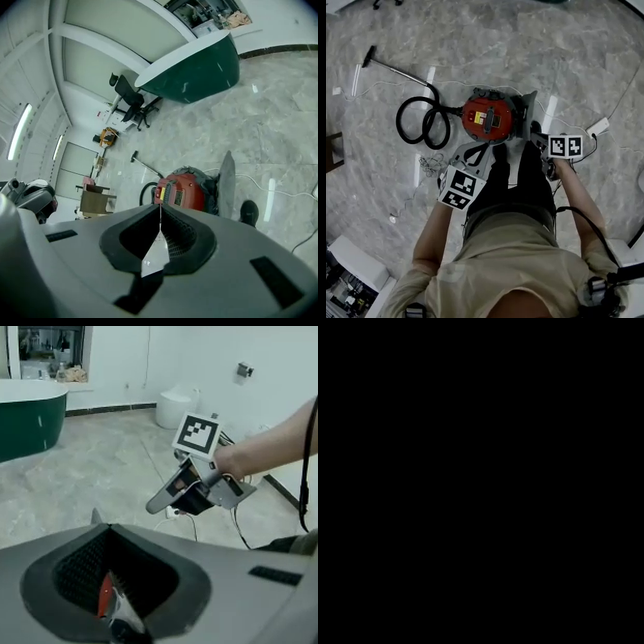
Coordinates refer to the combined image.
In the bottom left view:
### The surface at (173, 486) is how far from the surface at (138, 553) in m?
0.2 m

### Where along the depth axis is the surface at (111, 498), counting from the camera in m?
1.1 m

### Estimate the camera's range to the surface at (152, 461). [m]
1.5 m

### What's the distance to the surface at (173, 486) from the camera position in m?
0.3 m

### Guess how far the surface at (190, 327) is from the lens. [m]
1.7 m

